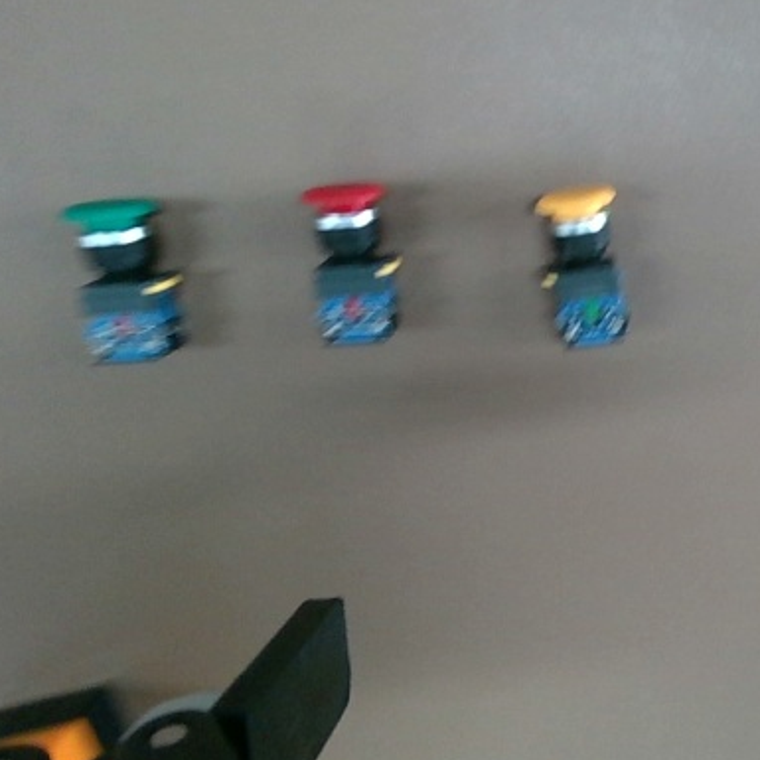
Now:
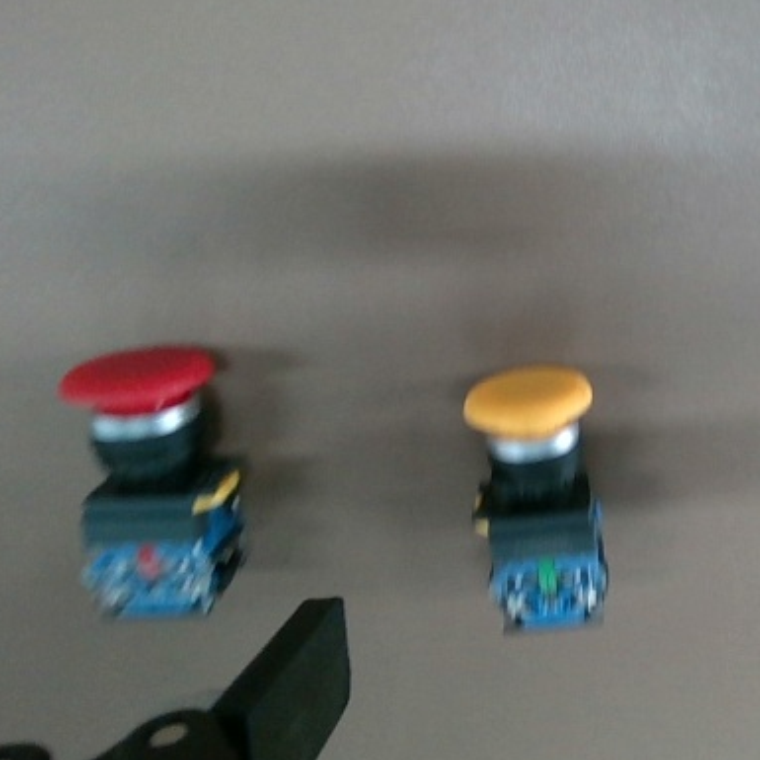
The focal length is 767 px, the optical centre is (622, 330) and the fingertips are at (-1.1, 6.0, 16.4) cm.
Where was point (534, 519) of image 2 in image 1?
[581, 273]
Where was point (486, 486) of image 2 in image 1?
[549, 261]
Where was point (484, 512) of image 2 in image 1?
[550, 273]
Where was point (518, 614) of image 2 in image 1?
[572, 338]
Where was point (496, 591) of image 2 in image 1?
[559, 323]
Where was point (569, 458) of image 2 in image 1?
[601, 234]
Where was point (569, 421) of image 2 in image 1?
[600, 209]
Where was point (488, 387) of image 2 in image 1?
[549, 195]
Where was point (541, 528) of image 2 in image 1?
[585, 279]
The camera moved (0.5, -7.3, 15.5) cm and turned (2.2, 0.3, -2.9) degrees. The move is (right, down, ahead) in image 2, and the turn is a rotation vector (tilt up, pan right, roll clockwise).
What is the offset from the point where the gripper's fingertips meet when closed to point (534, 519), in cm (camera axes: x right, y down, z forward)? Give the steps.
Match in image 1: (581, 273)
Lens distortion: small
Without the rotation = (581, 273) rotated by (-2.2, -0.3, 2.9) degrees = (579, 300)
Shift in y = 300 − 519 = -219 px
Pixels from centre = 300 − 330 = -30 px
Depth = (focal length × move down − pixels from centre × move ahead) ÷ shift = (767 × (-7.3) − (-30) × 15.5) ÷ (-219) = (-5599.1 − (-465)) ÷ (-219) = -5134.1 ÷ (-219) = 23.4 cm
Right of the camera = (x − centre x) × depth ÷ focal length = (534 − 622) × 23.4 ÷ 767 = -2.7 cm
Down from the camera = (y − centre y) × depth ÷ focal length = (519 − 330) × 23.4 ÷ 767 = 5.8 cm
Offset = (right, down, depth) − fingertips = (-2.7, 5.8, 23.4) − (-1.1, 6.0, 16.4) = (-1.6, -0.2, 7.0) cm
Is that point where the fingertips would close? no
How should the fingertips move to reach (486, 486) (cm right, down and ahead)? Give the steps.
Match in image 1: (549, 261)
Lens distortion: small
Without the rotation = (549, 261) rotated by (-2.2, -0.3, 2.9) degrees = (548, 287)
Shift in y = 287 − 486 = -199 px
Pixels from centre = 287 − 330 = -43 px
Depth = (focal length × move down − pixels from centre × move ahead) ÷ shift = (767 × (-7.3) − (-43) × 15.5) ÷ (-199) = (-5599.1 − (-666.5)) ÷ (-199) = -4932.6 ÷ (-199) = 24.8 cm
Right of the camera = (x − centre x) × depth ÷ focal length = (486 − 622) × 24.8 ÷ 767 = -4.4 cm
Down from the camera = (y − centre y) × depth ÷ focal length = (486 − 330) × 24.8 ÷ 767 = 5.0 cm
Offset = (right, down, depth) − fingertips = (-4.4, 5.0, 24.8) − (-1.1, 6.0, 16.4) = (-3.3, -1.0, 8.4) cm
Is that point where the fingertips would close? no
